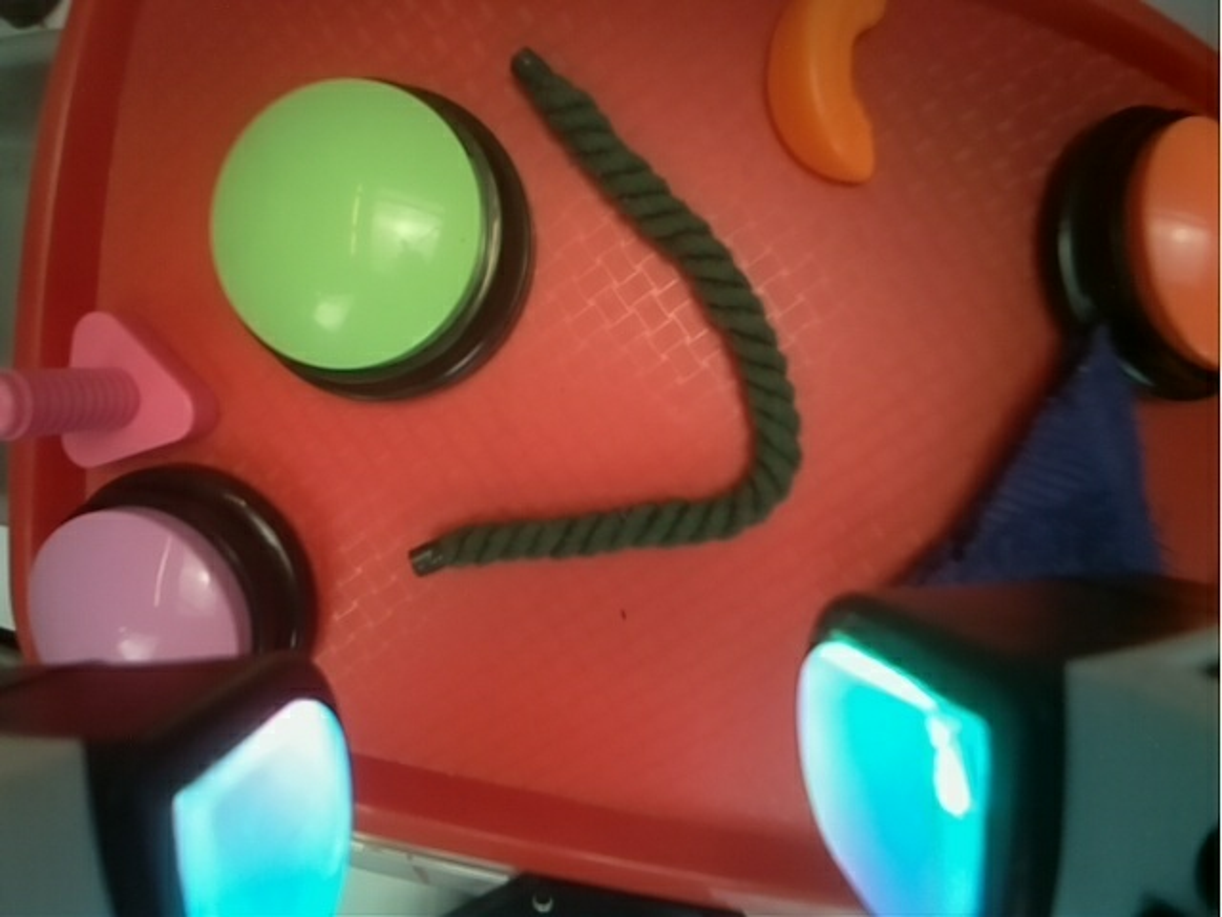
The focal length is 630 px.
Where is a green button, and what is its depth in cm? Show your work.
Position in the image: (350, 214)
Opposite edges: (349, 81), (349, 369)
Size in pixels = 369 - 81 = 288 px
Physical size ~ 6.9 cm
Depth = focal length * physical size / size in pixels = 630 * 6.9 / 288 = 15.1 cm
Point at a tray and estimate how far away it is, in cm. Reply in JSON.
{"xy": [575, 717], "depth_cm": 19.9}
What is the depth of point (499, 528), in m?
0.183
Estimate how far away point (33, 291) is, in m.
0.172
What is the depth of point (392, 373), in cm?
16.1
